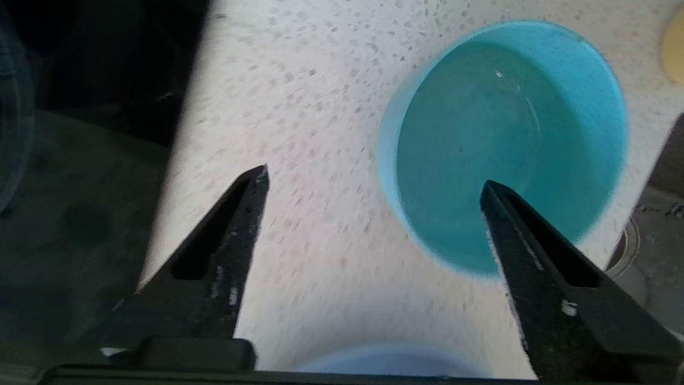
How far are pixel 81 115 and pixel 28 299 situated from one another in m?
0.090

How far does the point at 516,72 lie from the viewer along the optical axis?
19.0cm

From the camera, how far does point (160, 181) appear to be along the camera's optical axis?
0.546 feet

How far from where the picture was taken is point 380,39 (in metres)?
0.176

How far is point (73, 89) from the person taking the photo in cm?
15.2

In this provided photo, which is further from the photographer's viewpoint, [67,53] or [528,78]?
[528,78]

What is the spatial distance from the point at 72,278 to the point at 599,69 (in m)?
0.268

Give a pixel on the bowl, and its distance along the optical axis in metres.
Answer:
[508, 145], 0.199 metres

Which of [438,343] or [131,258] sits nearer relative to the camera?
[131,258]

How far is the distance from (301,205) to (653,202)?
0.591m

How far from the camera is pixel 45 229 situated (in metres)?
0.159

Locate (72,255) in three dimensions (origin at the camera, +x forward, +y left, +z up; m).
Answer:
(0.162, 0.129, -0.027)

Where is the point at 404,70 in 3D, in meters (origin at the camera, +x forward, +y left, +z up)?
(0.181, -0.030, 0.066)

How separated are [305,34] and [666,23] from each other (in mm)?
223

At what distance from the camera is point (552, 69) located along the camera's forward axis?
179mm

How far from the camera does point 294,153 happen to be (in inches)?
6.99

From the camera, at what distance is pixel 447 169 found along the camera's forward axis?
0.638 feet
